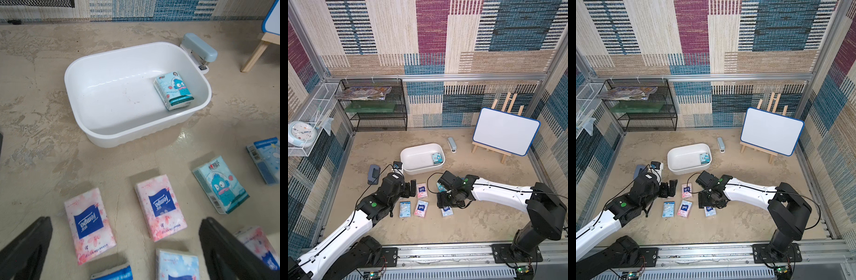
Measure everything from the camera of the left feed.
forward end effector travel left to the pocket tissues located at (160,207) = 9 cm
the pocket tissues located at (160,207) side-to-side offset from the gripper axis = right: 5 cm
